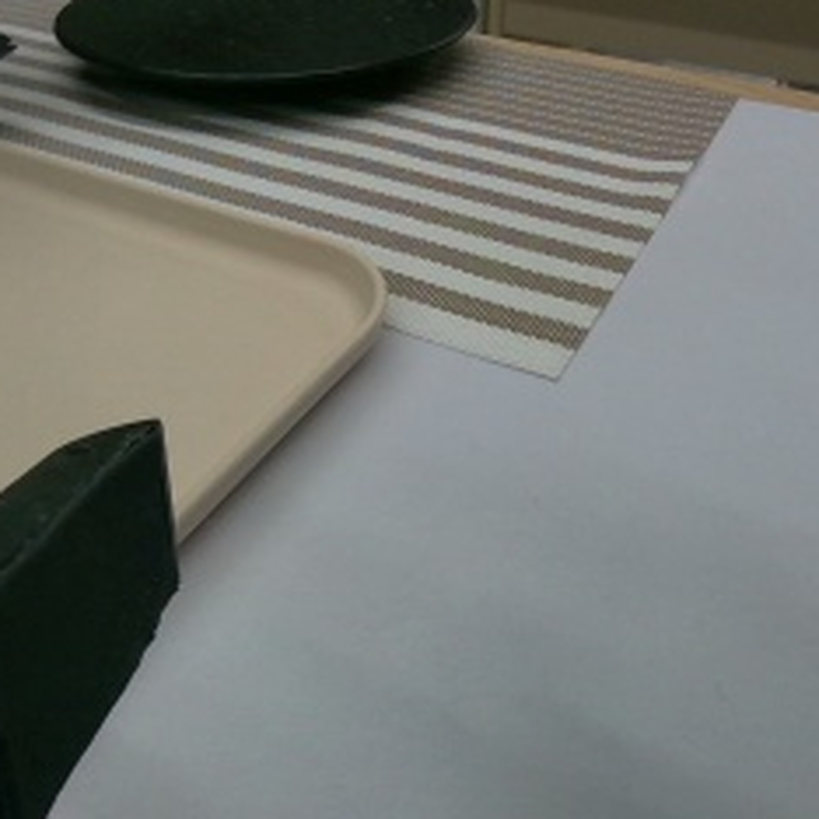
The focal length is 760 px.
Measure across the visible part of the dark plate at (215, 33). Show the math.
Actual span ≈ 19.0 cm
Edges: (57, 33), (463, 33)
Apparent span = 463 − 57 = 406 px
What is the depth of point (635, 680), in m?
0.140
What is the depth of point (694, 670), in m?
0.142
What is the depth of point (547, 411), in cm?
19.5
